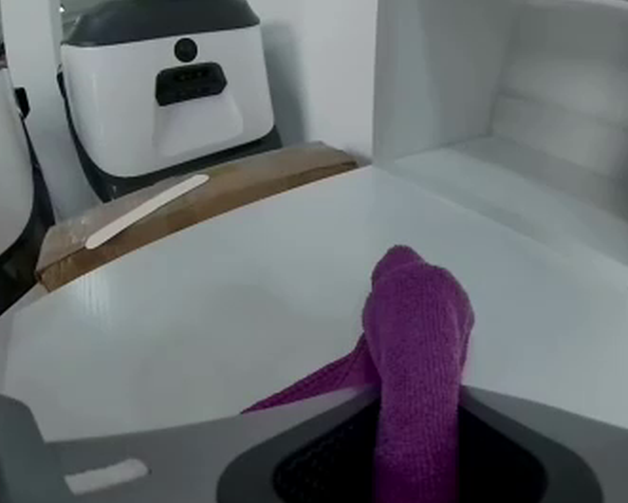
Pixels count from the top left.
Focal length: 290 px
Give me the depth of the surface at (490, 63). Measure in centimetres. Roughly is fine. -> Looks like 29 centimetres.
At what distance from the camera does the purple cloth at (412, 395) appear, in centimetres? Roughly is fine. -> It's about 8 centimetres away.
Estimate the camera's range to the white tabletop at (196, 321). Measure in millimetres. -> 169 millimetres or so.
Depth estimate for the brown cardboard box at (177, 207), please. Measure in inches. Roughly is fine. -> Maybe 19 inches.
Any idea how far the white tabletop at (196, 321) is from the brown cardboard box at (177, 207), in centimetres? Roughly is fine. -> Roughly 37 centimetres.
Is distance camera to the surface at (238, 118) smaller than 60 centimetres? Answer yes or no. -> no
